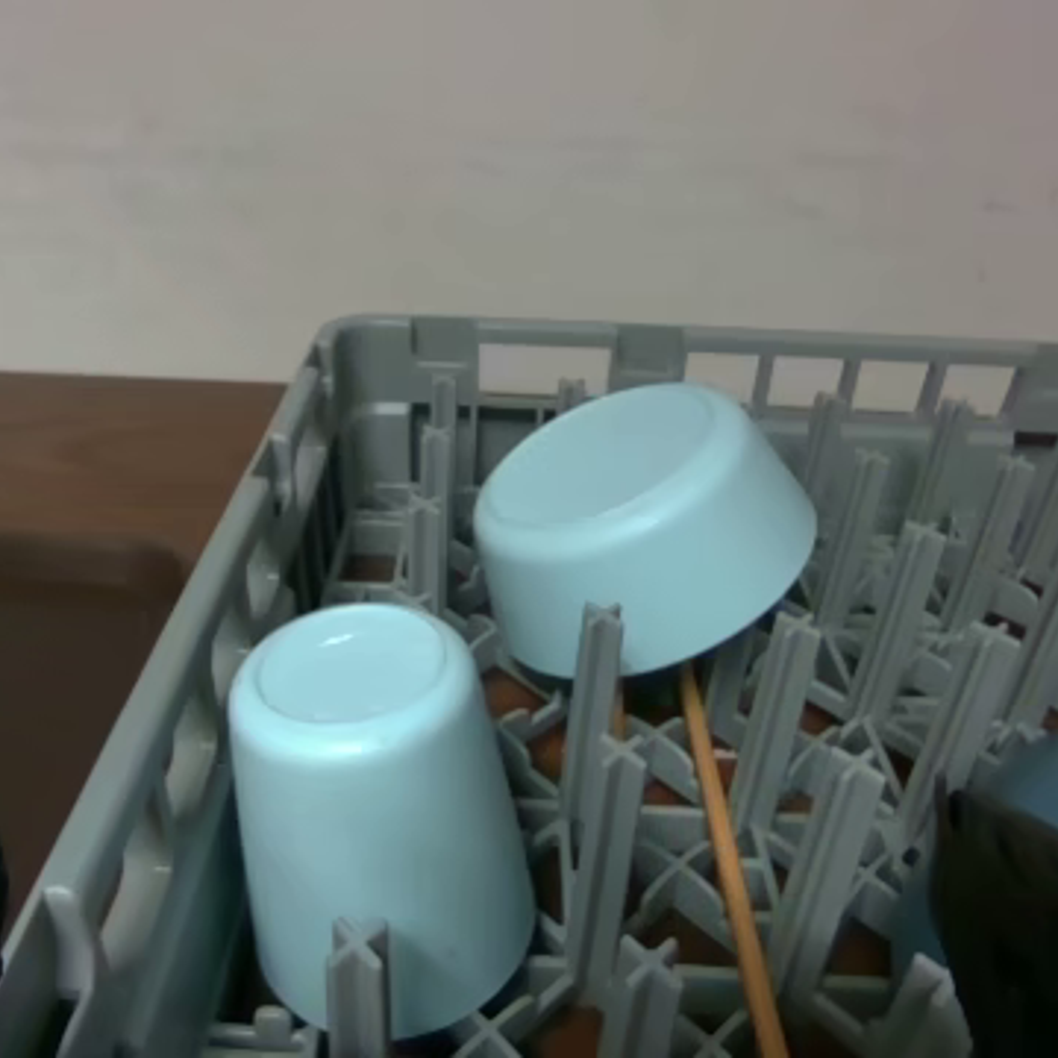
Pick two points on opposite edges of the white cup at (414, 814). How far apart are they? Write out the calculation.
Real span ≈ 6.3 cm
Edges: (242, 845), (511, 797)
Span in the image = √((511 − 242)² + (845 − 797)²) = 273 px
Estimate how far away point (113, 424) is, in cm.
56.7
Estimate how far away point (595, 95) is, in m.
0.53
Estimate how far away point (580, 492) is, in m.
0.30
